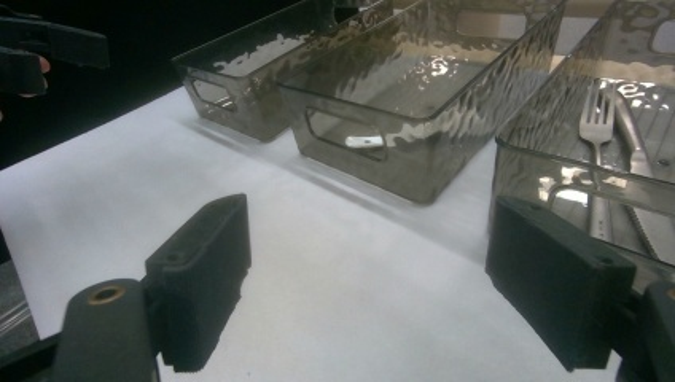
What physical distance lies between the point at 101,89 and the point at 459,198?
0.56 metres

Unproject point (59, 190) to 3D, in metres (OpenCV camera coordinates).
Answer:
(-0.307, -0.001, 0.380)

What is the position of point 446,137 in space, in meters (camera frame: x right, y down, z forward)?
(0.075, -0.037, 0.238)

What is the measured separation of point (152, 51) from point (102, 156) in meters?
0.23

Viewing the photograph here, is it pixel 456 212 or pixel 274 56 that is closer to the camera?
pixel 456 212

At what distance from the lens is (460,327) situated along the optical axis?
0.19 metres

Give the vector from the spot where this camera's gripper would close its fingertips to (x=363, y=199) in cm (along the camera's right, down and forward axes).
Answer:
(1.3, 0.0, 17.0)

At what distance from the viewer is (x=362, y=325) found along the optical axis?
201mm

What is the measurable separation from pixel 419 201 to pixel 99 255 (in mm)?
267

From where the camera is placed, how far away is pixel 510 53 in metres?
0.27

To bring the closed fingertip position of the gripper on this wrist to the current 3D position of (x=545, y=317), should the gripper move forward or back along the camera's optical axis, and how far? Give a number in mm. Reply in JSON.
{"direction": "back", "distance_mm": 37}

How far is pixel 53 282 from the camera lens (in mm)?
274

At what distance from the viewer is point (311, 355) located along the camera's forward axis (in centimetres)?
19.3

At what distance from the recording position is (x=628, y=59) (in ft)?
1.09

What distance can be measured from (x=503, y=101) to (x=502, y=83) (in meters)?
0.02

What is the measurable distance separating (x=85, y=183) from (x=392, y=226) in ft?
1.14

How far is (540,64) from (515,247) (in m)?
0.34

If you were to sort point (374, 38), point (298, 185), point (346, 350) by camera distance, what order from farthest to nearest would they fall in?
point (374, 38), point (298, 185), point (346, 350)

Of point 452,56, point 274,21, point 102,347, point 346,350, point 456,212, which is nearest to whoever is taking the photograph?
point 102,347

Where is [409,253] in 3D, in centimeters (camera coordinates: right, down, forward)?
(4.9, 4.2, 23.4)

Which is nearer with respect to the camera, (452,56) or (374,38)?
(374,38)

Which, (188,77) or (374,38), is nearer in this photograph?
(374,38)

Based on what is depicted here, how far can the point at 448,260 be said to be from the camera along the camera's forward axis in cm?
22.4

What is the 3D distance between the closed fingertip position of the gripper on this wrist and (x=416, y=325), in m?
0.11

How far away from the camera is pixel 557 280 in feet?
0.23

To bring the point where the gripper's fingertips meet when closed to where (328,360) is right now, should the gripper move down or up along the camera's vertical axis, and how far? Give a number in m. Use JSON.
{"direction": "down", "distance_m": 0.087}

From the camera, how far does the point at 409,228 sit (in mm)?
251
